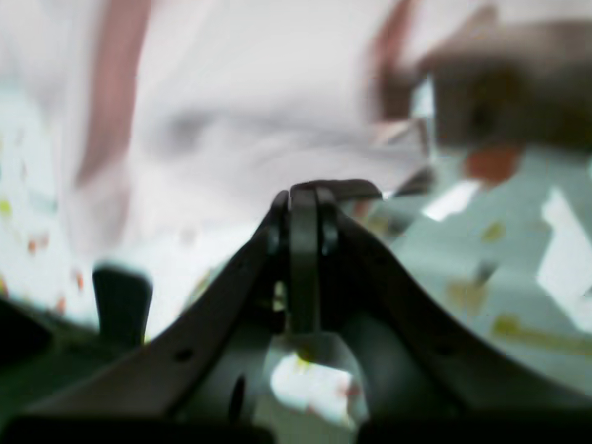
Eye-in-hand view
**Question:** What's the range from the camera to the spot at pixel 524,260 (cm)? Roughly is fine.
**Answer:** 10 cm

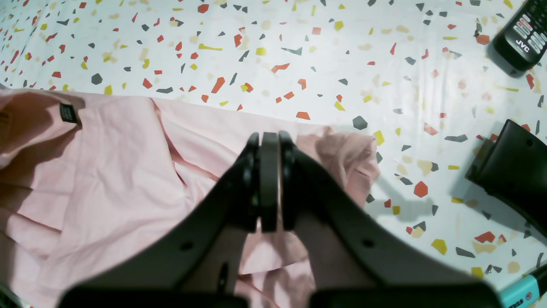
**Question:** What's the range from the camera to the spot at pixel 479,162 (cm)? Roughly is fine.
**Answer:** 22 cm

